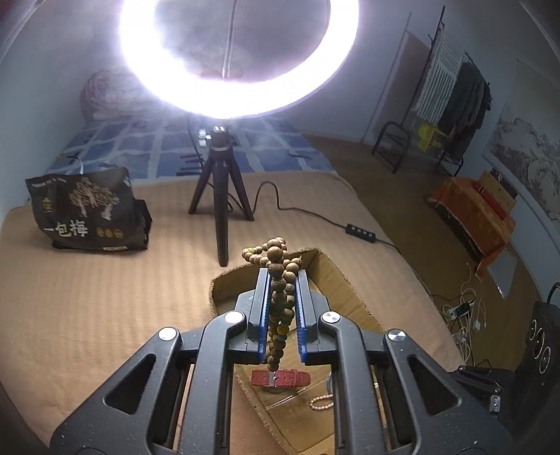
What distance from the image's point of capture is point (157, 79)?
0.17 m

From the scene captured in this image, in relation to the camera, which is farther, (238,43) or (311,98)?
(311,98)

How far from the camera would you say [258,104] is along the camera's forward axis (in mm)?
219

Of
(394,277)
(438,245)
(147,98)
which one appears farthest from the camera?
(438,245)

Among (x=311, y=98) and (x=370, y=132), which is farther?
(x=370, y=132)

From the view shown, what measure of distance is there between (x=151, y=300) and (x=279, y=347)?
236 mm

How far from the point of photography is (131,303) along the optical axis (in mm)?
233

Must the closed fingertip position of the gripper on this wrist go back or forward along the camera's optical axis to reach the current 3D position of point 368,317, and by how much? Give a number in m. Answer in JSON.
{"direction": "forward", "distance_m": 0.114}

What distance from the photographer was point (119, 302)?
226 millimetres

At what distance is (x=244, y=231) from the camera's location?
0.39 m

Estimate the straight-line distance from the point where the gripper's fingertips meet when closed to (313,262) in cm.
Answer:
19.6

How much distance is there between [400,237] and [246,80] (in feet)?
3.60

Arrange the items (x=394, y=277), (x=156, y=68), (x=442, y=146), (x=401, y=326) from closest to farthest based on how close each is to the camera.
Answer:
(x=156, y=68), (x=401, y=326), (x=394, y=277), (x=442, y=146)

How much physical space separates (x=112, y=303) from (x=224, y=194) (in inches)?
9.21

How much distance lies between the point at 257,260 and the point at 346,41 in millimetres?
238

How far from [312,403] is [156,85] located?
407mm

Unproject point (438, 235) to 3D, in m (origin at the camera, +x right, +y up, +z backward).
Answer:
(1.038, -0.094, -1.140)

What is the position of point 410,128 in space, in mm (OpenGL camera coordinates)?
(1251, 884, -1669)

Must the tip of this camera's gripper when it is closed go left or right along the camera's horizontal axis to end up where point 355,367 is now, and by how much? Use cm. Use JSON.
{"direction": "right", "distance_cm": 2.3}

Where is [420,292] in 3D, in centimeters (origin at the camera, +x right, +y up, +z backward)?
(29.2, -15.1, -36.4)

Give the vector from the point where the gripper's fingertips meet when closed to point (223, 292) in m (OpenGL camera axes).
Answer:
(-0.073, -0.057, -0.129)

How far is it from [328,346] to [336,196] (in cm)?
49.0

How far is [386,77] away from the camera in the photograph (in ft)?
4.82

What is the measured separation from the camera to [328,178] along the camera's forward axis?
0.59 m

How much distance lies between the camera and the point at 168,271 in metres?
0.29

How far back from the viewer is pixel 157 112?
0.75 metres

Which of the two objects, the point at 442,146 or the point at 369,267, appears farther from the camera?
the point at 442,146
